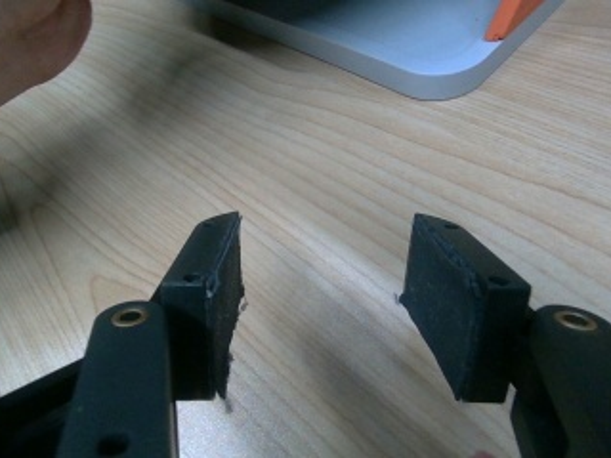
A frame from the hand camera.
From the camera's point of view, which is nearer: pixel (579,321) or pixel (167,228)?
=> Pixel (579,321).
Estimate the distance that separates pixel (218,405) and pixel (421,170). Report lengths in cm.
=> 10.6 cm.
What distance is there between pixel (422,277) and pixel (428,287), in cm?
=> 0.3 cm.
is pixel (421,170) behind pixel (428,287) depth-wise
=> Yes.
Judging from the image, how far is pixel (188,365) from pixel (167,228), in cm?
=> 9.7 cm.
